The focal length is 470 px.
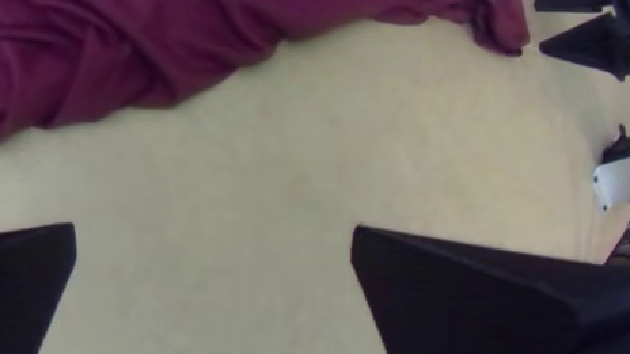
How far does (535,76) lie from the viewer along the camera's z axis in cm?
47.7

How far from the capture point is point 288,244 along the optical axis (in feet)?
1.055

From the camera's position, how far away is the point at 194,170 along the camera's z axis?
301 millimetres

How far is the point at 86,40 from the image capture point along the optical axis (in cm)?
24.5

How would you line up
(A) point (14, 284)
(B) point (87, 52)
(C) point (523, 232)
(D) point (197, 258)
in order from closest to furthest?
(A) point (14, 284), (B) point (87, 52), (D) point (197, 258), (C) point (523, 232)

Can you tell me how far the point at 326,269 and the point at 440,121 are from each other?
166 millimetres

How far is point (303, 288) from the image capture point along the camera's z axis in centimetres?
32.2

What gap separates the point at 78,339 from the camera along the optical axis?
0.252 meters

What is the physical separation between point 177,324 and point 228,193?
0.094 m

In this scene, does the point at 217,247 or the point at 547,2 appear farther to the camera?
the point at 547,2

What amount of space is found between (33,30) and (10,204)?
11.0cm

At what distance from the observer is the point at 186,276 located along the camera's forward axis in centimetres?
28.8

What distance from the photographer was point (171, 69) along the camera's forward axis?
27.7cm

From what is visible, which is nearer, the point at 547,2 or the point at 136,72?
the point at 136,72

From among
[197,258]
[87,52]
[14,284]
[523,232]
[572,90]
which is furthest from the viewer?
[572,90]

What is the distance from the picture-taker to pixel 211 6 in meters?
0.284

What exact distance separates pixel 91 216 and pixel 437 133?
283mm

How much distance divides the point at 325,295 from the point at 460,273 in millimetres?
262

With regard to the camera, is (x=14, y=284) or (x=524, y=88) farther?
(x=524, y=88)

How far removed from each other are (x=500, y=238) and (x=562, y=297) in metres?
0.387

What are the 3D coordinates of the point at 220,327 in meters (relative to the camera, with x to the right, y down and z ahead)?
(-0.058, 0.100, 0.293)

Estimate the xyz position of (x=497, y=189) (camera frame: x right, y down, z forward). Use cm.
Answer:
(17.3, 1.5, 41.9)

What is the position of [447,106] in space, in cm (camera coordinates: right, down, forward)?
(12.0, -6.0, 40.7)
